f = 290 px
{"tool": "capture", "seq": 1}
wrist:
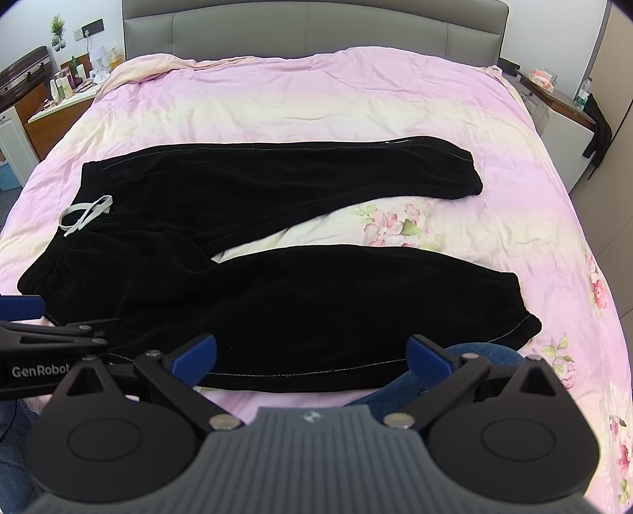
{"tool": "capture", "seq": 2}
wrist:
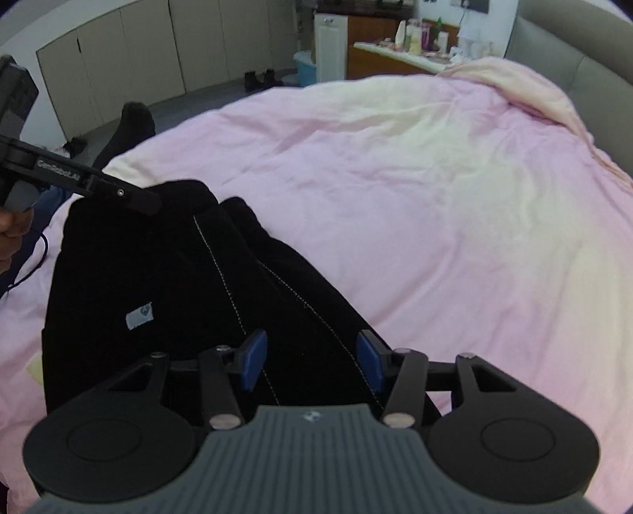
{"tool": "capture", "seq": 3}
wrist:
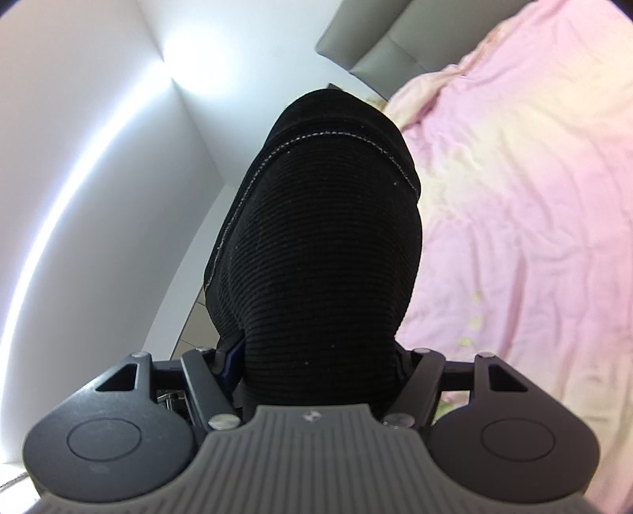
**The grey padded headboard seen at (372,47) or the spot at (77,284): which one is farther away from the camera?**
spot at (77,284)

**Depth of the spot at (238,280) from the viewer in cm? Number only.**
11.3

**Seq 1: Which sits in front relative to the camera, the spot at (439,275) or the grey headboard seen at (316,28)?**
spot at (439,275)

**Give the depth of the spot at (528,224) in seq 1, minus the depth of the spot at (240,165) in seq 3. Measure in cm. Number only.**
-198.8

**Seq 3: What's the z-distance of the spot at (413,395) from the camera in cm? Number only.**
7.1

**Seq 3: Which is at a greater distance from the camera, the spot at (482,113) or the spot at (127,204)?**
spot at (127,204)

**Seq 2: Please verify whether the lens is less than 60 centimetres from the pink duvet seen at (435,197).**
Yep

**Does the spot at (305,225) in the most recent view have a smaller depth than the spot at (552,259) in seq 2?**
Yep

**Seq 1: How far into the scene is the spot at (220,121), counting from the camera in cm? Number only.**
68.1

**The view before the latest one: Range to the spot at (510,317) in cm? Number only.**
22.9

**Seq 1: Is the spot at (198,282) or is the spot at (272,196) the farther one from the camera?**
spot at (272,196)

